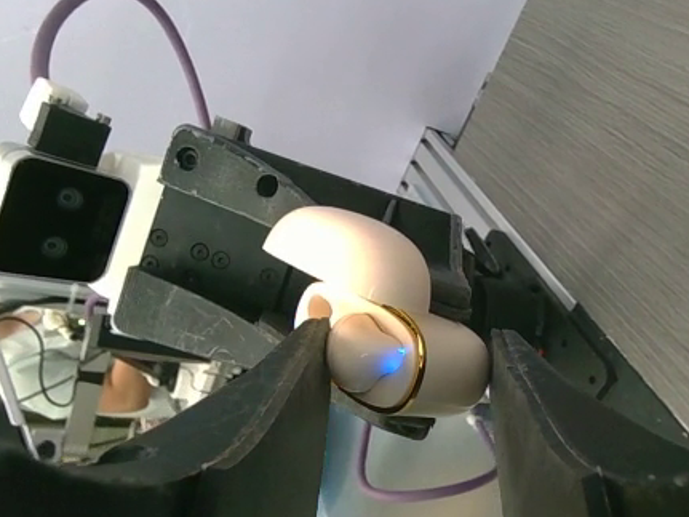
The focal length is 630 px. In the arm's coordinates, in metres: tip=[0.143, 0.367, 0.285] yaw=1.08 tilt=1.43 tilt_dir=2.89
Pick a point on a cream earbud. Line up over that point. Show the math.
Cream earbud: pixel (365, 356)
Where the gripper would land: right of the image
Gap right in the image ≈ 0.006 m (measured in the arm's xy plane; from this camera angle, the point appears left of the landing spot)
Gap up in the image ≈ -0.008 m
Image right, in the arm's axes = (cos(yaw), sin(yaw)) = (cos(1.08), sin(1.08)) = (0.471, 0.882)
Image up, in the arm's axes = (-sin(yaw), cos(yaw)) = (-0.882, 0.471)
Move = gap right × image right + gap up × image up = 0.006 × (0.471, 0.882) + (-0.008) × (-0.882, 0.471) = (0.010, 0.002) m
New position = tip + move = (0.143, 0.367) + (0.010, 0.002) = (0.153, 0.369) m
Distance to move = √(0.010² + 0.002²) = 0.010 m
Lined up already (within 0.02 m)? 0.010 < 0.02, so yes
